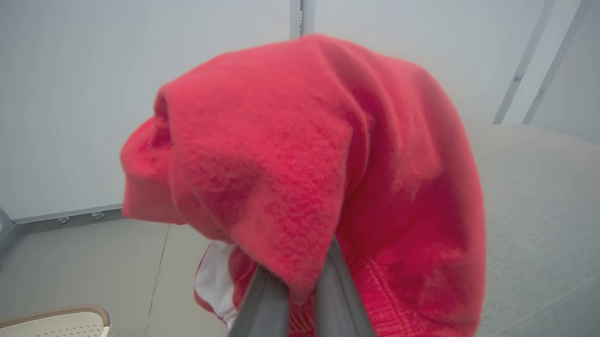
Which is closer to the camera if you compare the spot at <370, 88> and the spot at <55, 142>? Tell me briefly.
Answer:
The closer one is the spot at <370, 88>.
Checking: how far is the spot at <233, 19> from my camera right now? Tell me briefly.
Answer:
The camera is 61.5 centimeters from the spot at <233, 19>.
Looking at this photo, is the spot at <171, 282> farther from the camera than the spot at <514, 70>? Yes or no?
Answer:
no
Compute the depth of the spot at <497, 281> in camera coordinates. Tell me briefly.
Answer:
I'd say 25.1 centimeters.
what is distance between the spot at <497, 281> and the spot at <514, 70>
Tell me briefly.
Answer:
Around 132.5 centimeters.
So how far is the spot at <370, 88> from the spot at <55, 142>? Tell me briefly.
Answer:
My estimate is 90.2 centimeters.
Is the spot at <551, 106> in excess of 200 centimeters from the lens? Yes or no?
Answer:
no
how far is the spot at <171, 282> from the spot at <233, 19> in real life
Tell me briefly.
Answer:
Looks like 74.5 centimeters.
